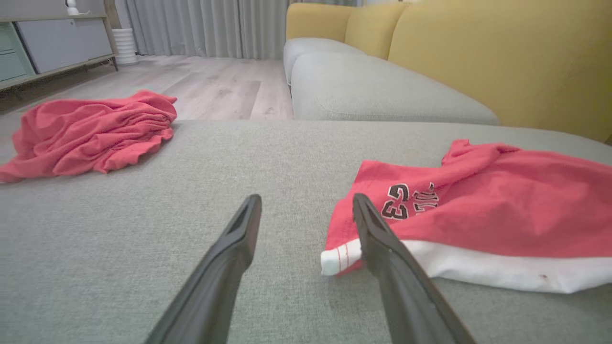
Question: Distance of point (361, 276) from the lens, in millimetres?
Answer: 166 mm

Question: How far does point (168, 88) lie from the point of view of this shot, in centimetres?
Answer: 186.0 cm

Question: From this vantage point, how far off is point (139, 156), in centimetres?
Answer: 28.2 cm

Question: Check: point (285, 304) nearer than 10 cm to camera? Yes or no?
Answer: No

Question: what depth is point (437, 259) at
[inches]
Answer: 6.7 in

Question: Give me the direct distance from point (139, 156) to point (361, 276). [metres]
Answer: 0.287 m

